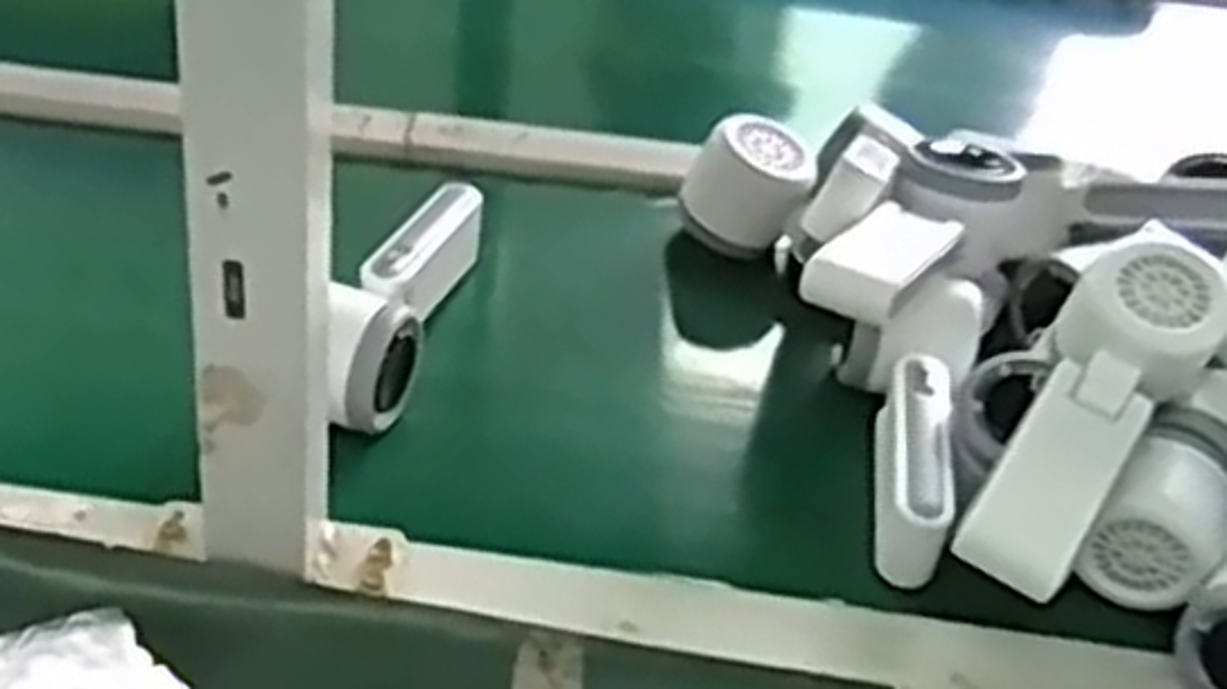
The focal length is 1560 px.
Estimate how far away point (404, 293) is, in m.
0.70
